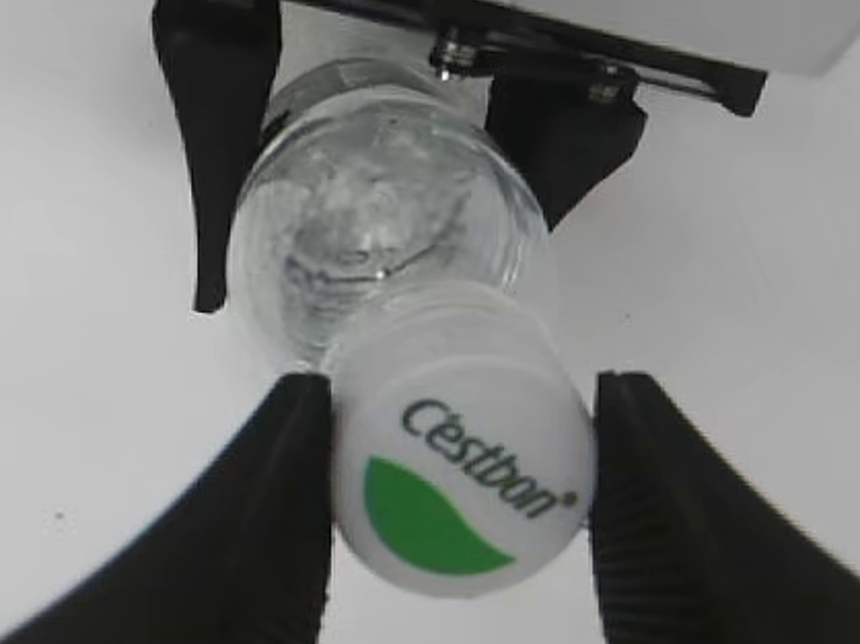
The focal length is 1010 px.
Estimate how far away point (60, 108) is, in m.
0.28
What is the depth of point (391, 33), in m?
0.29
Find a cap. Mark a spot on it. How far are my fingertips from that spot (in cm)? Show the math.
Where the fingertips would meet: at (466, 451), depth ≈ 12.1 cm
Cap: at (459, 480), depth ≈ 11.7 cm
Ahead = object depth - fingertip depth = 11.7 - 12.1 = -0.4 cm
Right of the fingertips ≈ -0.1 cm
Down from the fingertips ≈ 0.2 cm
Total distance = √(ahead² + right² + down²) = √((-0.4)² + (-0.1)² + 0.2²) = 0.5 cm
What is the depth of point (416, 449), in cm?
11.6
